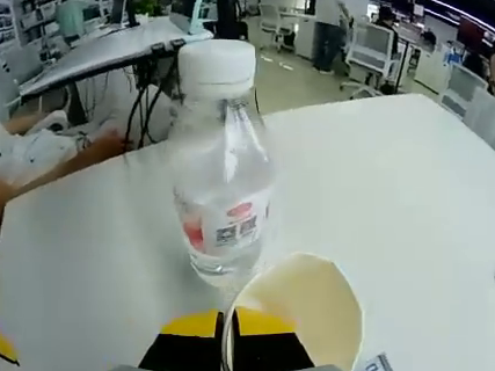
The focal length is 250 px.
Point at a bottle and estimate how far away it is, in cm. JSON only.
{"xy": [220, 160], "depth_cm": 10.4}
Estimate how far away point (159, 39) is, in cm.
24.4
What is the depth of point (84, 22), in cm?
268.7
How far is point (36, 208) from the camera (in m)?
0.260
